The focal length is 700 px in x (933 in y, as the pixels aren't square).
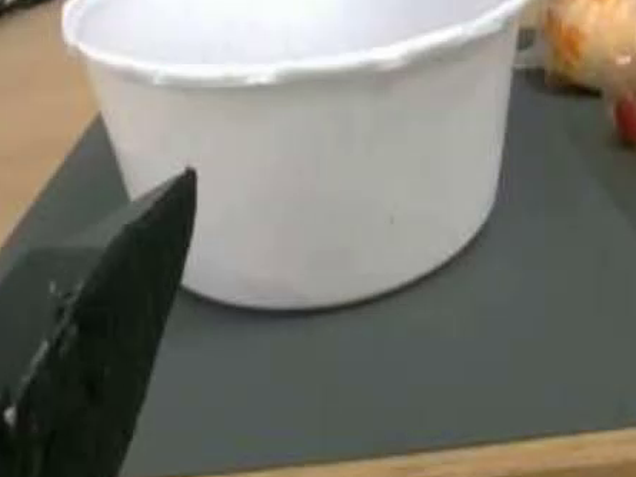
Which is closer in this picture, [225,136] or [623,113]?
[225,136]

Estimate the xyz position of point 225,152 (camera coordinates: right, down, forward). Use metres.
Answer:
(-0.033, -0.024, 0.261)

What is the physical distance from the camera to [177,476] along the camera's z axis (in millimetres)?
243

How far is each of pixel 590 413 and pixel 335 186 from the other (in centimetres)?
11.2

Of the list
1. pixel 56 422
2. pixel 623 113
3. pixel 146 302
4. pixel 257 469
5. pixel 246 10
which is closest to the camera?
pixel 56 422

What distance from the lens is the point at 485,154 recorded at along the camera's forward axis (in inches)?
11.93

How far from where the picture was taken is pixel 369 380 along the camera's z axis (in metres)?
0.263

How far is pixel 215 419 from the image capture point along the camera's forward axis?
0.259 m

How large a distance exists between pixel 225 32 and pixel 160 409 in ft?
0.705

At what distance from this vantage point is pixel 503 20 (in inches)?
10.49

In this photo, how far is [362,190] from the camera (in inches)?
10.62

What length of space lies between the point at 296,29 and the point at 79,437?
0.366 metres

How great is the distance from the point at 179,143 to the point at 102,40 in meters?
0.113

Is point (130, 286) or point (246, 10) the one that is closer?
point (130, 286)

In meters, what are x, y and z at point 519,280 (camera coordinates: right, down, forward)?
(0.088, 0.014, 0.297)

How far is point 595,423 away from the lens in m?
0.230

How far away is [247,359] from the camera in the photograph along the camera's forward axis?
0.923 ft

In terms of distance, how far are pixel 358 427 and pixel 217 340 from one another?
0.243 feet

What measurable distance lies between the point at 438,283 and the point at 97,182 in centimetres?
22.0

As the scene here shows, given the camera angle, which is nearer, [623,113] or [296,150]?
[296,150]

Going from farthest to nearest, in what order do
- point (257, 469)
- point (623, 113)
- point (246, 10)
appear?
point (246, 10), point (623, 113), point (257, 469)

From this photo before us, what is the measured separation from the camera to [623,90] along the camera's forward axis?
14.84 inches

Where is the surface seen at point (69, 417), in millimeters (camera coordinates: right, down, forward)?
(-30, 17, 91)
